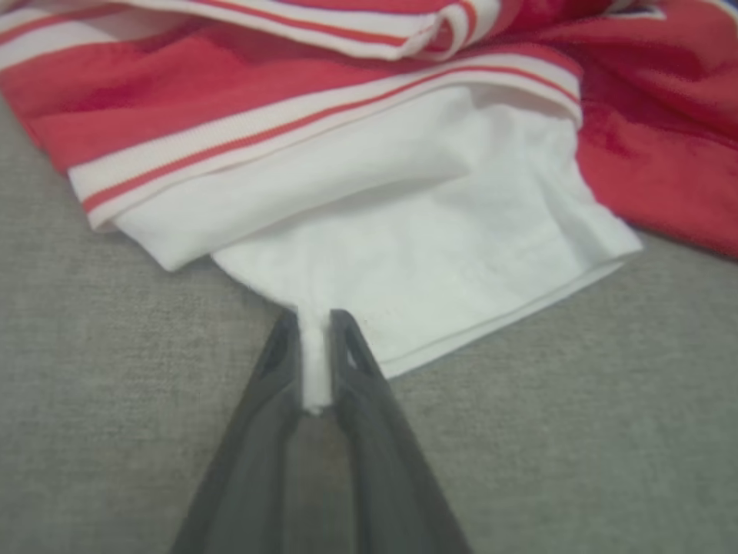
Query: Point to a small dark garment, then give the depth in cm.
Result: This image doesn't seem to have a small dark garment in it.
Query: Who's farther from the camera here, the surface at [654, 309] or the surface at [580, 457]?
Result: The surface at [654, 309] is the more distant one.
